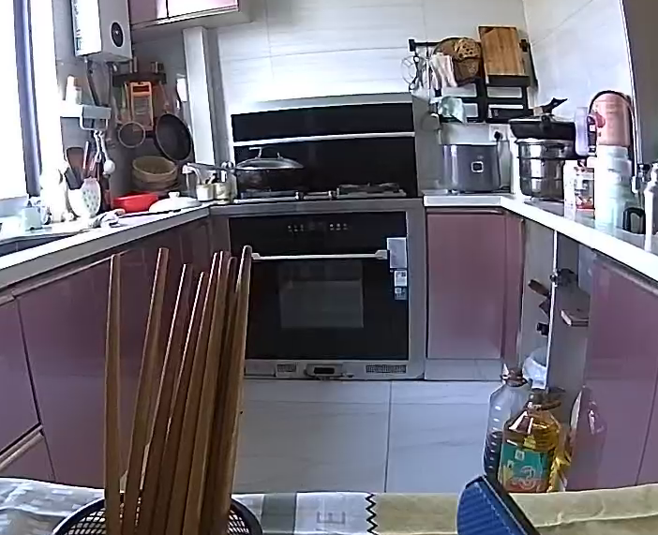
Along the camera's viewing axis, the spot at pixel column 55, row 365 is 1229 millimetres out.
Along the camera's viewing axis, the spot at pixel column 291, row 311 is 2484 millimetres out.
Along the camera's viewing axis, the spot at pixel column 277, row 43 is 2796 millimetres out.
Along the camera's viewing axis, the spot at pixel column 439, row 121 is 2744 millimetres out.
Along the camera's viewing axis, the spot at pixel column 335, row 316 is 2468 millimetres out.
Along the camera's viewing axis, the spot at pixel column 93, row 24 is 2268 millimetres out.
